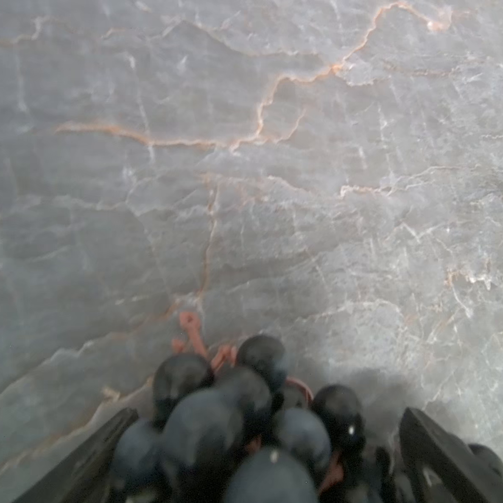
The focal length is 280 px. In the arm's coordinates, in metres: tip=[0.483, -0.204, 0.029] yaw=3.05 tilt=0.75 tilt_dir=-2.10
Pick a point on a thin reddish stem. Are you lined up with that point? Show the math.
Thin reddish stem: pixel (191, 328)
Spot straight below the gripper: (252, 400)
Error right in the image: about -0.026 m
Error up in the image: about 0.027 m
Image right, in the arm's axes = (cos(yaw), sin(yaw)) = (cos(3.05), sin(3.05)) = (-0.996, 0.091)
Image up, in the arm's axes = (-sin(yaw), cos(yaw)) = (-0.091, -0.996)
Move = error right * image right + error up * image up = -0.026 * (-0.996, 0.091) + 0.027 * (-0.091, -0.996) = (0.023, -0.029) m
New position = tip + move = (0.483, -0.204) + (0.023, -0.029) = (0.506, -0.233) m
Length of the move = sqrt(0.023^2 + (-0.029)^2) = 0.037 m
Lined up (within 0.02 m)? 0.037 >= 0.02, so no
